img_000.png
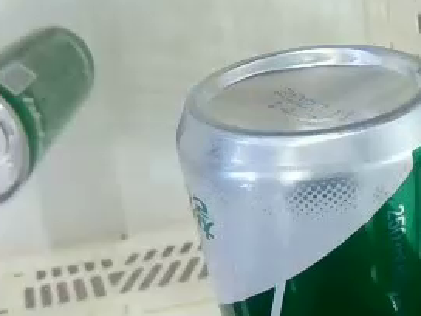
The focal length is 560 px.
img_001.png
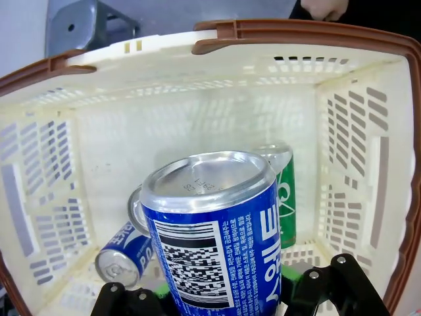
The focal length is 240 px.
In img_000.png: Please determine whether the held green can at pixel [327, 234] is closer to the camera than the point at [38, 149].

yes

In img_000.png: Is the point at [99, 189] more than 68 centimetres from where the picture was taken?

no

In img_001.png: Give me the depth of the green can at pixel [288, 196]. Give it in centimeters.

Approximately 28.8 centimetres.

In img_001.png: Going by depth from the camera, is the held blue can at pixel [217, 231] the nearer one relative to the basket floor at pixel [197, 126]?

yes

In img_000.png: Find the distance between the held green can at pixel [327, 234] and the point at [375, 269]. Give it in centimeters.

Around 1.0 centimetres, point to point.

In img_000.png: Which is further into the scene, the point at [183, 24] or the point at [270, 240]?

Looks like the point at [183, 24].

